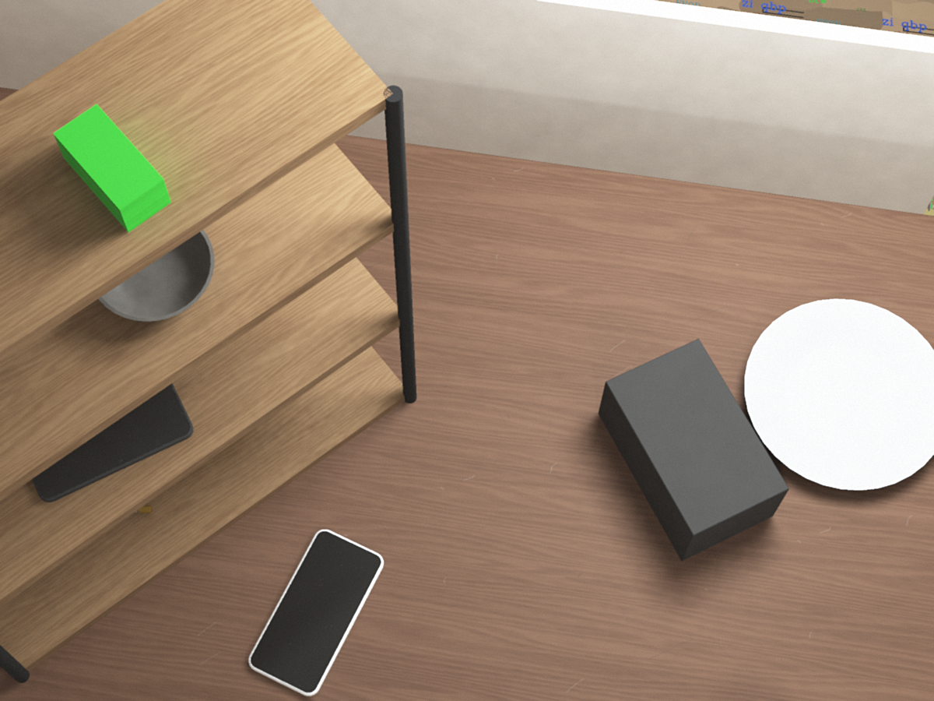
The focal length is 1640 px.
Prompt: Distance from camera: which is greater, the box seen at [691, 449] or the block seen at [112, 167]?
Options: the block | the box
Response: the box

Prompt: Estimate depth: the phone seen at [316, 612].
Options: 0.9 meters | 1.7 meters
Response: 1.7 meters

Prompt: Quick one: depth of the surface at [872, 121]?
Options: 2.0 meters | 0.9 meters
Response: 2.0 meters

